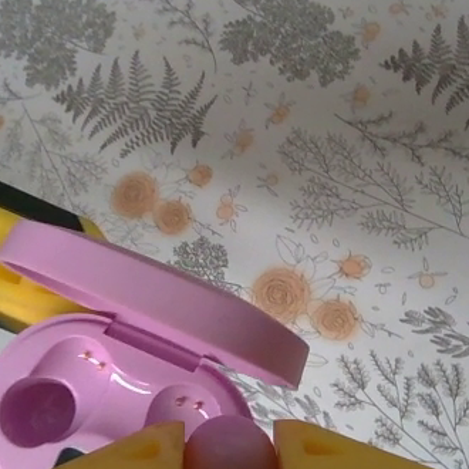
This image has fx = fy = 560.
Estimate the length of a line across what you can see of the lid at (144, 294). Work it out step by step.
Real size: about 5.5 cm
Edges: (8, 238), (304, 361)
Apparent size = sqrt((304 - 8)^2 + (361 - 238)^2) = 321 px
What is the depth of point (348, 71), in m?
0.43
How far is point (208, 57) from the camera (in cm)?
47.3
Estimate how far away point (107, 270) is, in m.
0.09
